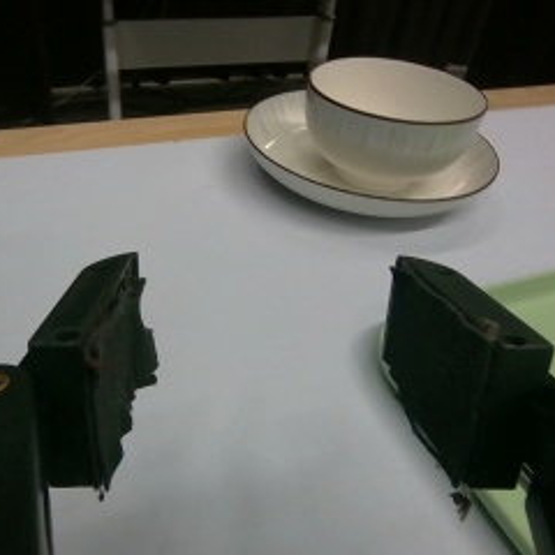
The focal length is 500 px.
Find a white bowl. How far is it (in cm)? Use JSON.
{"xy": [398, 149], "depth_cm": 29.9}
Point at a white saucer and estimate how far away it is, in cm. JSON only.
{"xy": [276, 128], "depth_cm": 40.3}
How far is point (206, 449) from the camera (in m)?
0.200
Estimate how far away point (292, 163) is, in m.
0.376
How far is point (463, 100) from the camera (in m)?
0.336
